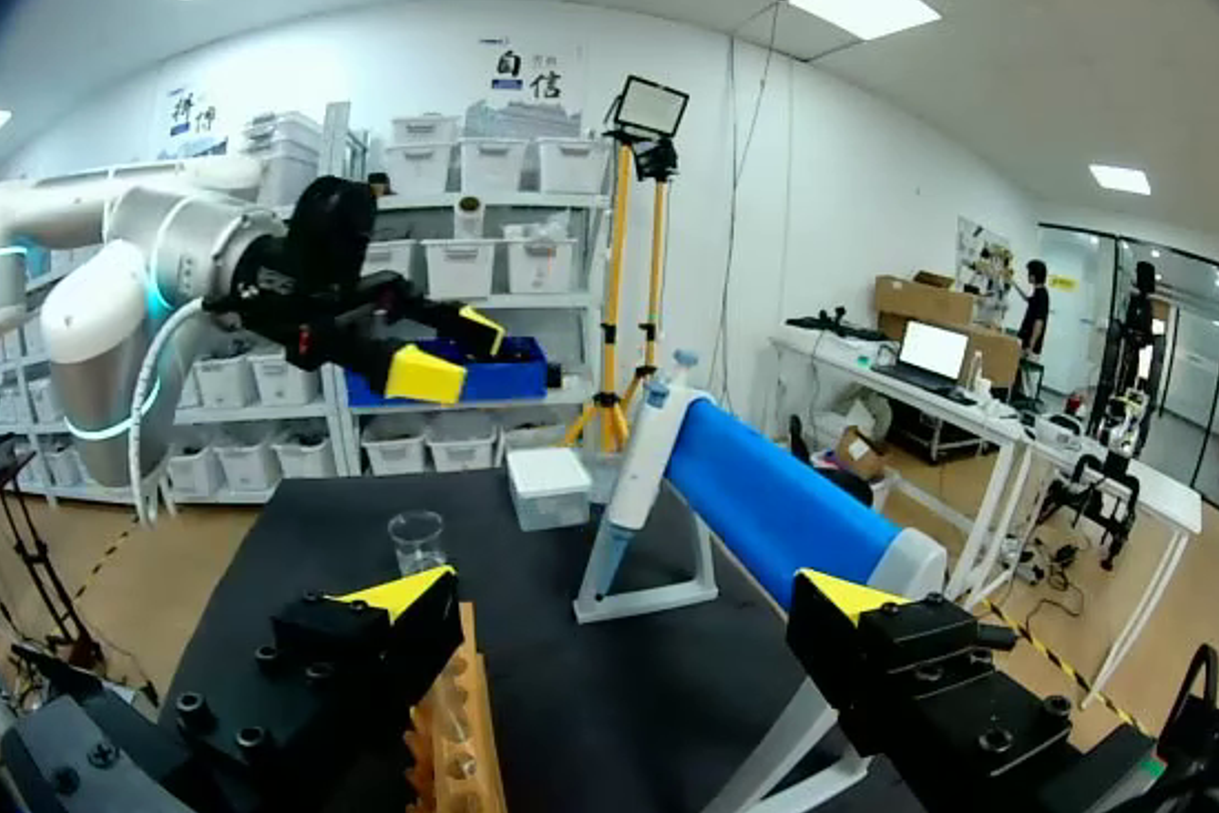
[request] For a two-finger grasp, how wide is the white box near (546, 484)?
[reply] Close to 11.3 cm.
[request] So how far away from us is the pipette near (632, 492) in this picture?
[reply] Its depth is about 36.2 cm.
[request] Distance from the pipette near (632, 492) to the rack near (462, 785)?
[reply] Around 25.1 cm, point to point.
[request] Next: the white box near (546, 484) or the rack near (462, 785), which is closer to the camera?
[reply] The rack.
